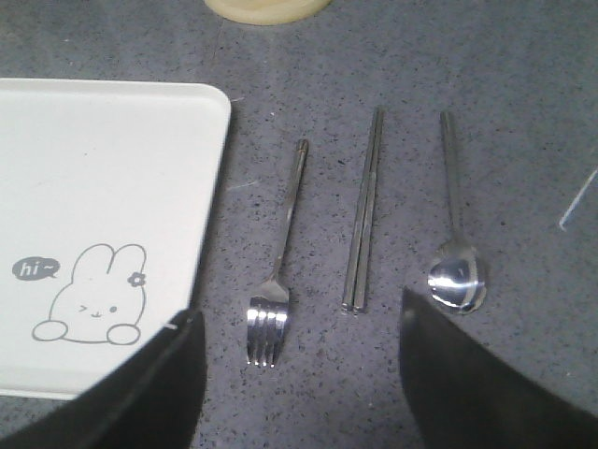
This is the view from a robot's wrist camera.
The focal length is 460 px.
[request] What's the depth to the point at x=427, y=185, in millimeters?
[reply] 350
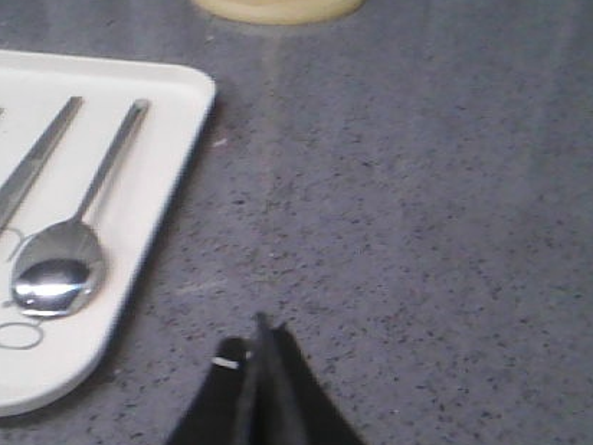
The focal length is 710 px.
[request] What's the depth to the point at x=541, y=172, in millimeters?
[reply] 389
